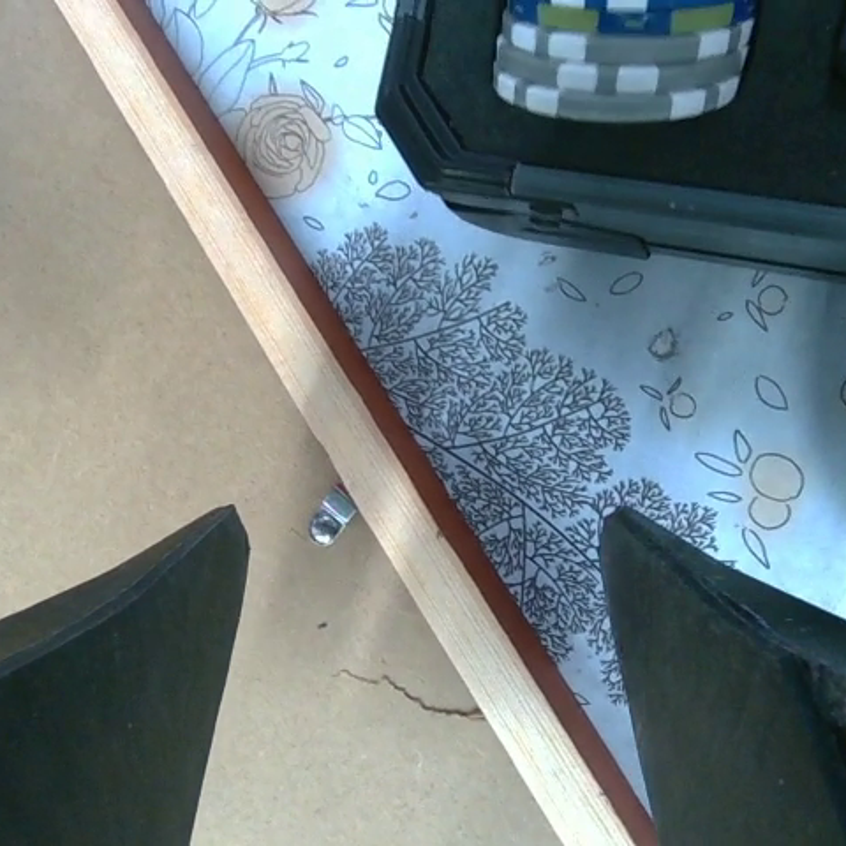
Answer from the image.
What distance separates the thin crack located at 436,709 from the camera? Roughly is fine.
It's roughly 18 cm from the lens.
